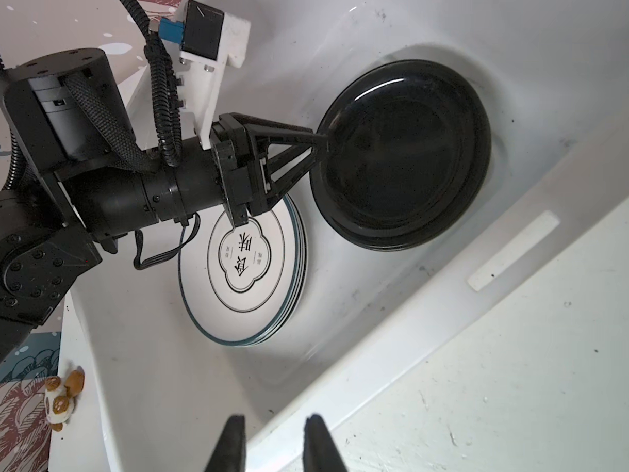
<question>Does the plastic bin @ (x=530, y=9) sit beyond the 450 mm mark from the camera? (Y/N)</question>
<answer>N</answer>
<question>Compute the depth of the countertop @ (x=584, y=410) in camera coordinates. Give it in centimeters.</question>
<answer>24.4</answer>
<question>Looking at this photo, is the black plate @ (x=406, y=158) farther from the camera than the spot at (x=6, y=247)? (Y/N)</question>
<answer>Y</answer>
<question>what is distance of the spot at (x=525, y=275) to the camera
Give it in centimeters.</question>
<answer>14.2</answer>
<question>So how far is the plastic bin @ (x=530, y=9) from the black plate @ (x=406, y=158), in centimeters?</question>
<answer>13.5</answer>
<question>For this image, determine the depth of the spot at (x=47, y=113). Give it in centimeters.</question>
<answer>19.3</answer>
